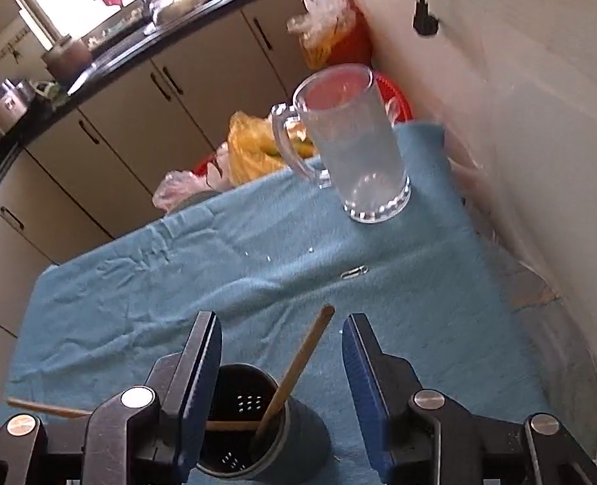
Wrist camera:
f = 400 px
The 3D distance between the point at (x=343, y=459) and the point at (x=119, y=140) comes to 59.5 inches.
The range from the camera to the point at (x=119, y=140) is 57.1 inches.
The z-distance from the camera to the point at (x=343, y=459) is 11.2 inches.
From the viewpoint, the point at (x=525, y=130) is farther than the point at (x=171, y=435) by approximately 12.2 inches.
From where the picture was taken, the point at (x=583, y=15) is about 7.4 inches away.
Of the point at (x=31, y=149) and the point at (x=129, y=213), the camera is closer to the point at (x=31, y=149).
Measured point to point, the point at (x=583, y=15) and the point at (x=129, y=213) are 73.0 inches apart.
